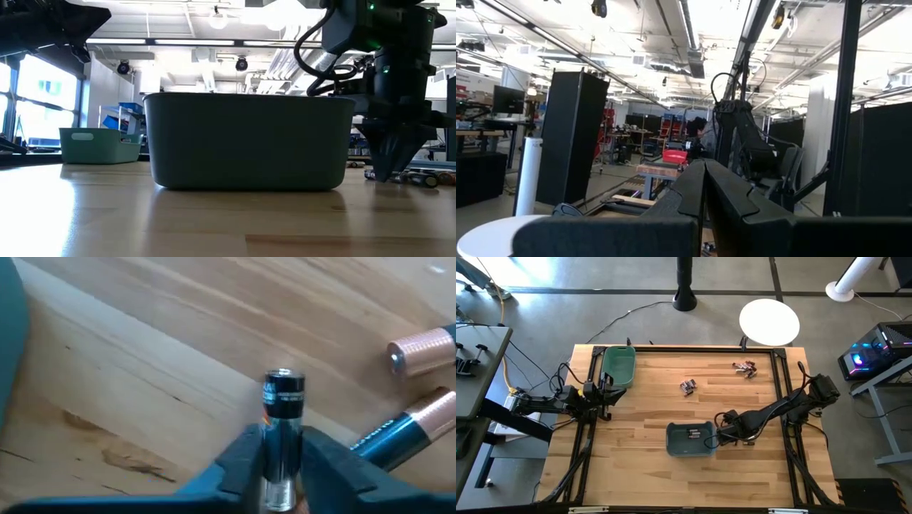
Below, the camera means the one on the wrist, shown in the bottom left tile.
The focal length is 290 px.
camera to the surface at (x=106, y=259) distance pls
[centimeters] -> 10cm.
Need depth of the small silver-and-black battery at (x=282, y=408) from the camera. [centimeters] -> 9cm.
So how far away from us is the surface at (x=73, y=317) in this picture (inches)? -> 4in.
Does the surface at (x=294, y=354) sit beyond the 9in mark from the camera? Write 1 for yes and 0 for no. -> 0
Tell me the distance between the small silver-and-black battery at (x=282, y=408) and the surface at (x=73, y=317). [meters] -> 0.08m.
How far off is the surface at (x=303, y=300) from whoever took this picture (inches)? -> 4in.
